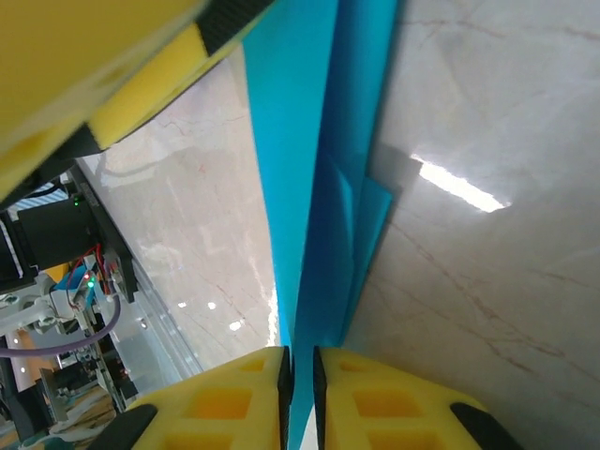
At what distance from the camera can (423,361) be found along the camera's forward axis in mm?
76

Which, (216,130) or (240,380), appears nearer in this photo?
(240,380)

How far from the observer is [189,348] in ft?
0.813

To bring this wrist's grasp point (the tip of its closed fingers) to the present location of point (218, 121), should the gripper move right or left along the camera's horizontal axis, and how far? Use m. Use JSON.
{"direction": "left", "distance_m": 0.025}

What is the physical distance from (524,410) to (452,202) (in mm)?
37

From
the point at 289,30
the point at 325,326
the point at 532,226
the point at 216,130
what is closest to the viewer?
the point at 532,226

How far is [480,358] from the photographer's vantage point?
0.065 metres

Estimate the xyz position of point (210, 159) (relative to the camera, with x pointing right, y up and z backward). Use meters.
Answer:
(-0.029, 0.023, -0.127)

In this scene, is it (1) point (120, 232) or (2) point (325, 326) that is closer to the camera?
(2) point (325, 326)

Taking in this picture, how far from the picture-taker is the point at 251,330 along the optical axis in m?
0.148

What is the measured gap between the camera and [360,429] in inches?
2.23

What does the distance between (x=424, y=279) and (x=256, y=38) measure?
6.2 cm

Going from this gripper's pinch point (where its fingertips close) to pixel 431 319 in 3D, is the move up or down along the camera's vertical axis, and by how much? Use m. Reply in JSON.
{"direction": "up", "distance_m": 0.017}

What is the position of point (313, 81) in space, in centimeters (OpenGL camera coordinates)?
(0.4, 2.8, -7.2)

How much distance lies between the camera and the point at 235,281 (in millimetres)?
145

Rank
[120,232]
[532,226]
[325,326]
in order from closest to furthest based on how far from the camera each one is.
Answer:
[532,226]
[325,326]
[120,232]

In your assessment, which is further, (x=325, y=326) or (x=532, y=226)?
(x=325, y=326)

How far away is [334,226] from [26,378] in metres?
4.491

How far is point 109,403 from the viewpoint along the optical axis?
3.581 meters

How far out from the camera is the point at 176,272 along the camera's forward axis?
21.1cm

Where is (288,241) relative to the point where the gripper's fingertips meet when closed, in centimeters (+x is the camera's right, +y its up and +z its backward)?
(-0.3, 3.1, -0.4)

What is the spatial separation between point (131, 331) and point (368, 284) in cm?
46.2

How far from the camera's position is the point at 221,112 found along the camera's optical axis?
0.363 ft

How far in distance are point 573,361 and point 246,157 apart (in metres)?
0.087

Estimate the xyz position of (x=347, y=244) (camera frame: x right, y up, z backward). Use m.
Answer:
(0.011, -0.004, -0.078)

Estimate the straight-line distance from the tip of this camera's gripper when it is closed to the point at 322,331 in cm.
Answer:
1.0
